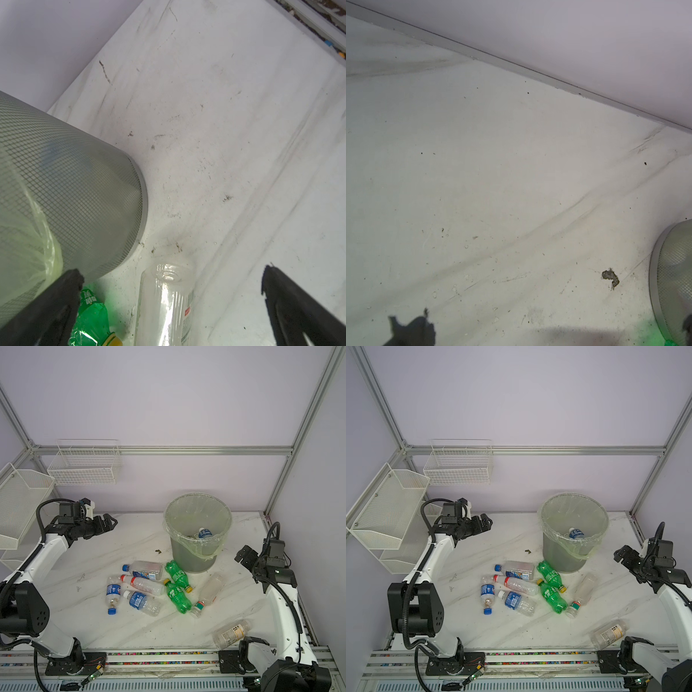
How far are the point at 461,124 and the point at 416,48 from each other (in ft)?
0.332

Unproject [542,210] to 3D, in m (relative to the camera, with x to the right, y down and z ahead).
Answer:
(0.033, 0.048, 0.334)

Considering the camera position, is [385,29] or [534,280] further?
[385,29]

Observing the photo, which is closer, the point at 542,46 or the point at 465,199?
the point at 465,199

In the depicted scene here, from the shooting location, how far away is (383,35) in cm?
33.7

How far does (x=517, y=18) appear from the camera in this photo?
13.77 inches

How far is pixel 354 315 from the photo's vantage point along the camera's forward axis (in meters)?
0.247

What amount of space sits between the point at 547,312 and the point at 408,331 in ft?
0.808

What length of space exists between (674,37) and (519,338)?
0.420 meters

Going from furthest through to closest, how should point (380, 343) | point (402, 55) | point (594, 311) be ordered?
point (402, 55)
point (594, 311)
point (380, 343)

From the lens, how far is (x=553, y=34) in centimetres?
36.4

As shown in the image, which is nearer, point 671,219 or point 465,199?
point 465,199

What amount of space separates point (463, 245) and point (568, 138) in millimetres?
206

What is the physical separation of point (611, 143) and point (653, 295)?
0.233 m

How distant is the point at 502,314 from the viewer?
28.2cm

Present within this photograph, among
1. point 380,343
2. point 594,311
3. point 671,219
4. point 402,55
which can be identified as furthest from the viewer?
point 671,219

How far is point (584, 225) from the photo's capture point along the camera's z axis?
0.348 meters

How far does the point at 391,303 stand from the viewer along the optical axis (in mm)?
257

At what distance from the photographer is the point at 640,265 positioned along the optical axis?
36.0 centimetres

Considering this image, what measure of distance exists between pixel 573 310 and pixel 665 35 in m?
0.372

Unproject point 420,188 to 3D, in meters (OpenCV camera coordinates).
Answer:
(-0.103, 0.017, 0.297)

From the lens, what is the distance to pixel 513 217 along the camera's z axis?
0.319m

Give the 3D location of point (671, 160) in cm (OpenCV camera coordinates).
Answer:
(29.8, -2.3, 45.5)
